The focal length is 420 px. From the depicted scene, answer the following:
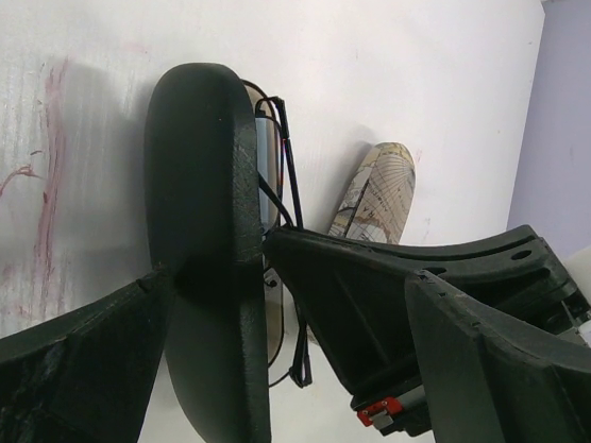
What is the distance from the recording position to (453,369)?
0.337 feet

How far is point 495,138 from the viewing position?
0.576 meters

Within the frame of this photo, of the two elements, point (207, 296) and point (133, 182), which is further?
point (133, 182)

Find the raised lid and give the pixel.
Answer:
(205, 255)

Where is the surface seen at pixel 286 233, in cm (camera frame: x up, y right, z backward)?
(-0.6, -0.4, -19.8)

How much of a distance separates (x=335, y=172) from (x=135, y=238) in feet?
0.505

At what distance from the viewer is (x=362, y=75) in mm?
305

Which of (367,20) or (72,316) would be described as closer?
(72,316)

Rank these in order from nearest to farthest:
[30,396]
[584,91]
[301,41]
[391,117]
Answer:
[30,396]
[301,41]
[391,117]
[584,91]

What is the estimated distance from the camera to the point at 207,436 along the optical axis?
0.164 meters

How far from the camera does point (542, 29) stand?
709 millimetres

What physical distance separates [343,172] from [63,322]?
235mm

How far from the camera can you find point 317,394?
0.324 meters

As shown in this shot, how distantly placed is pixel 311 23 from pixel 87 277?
0.629 feet

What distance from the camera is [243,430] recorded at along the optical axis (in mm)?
145

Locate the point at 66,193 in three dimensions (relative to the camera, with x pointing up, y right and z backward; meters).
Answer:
(0.011, -0.089, -0.164)

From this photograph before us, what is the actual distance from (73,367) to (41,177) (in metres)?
0.097

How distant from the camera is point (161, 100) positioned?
0.487 feet
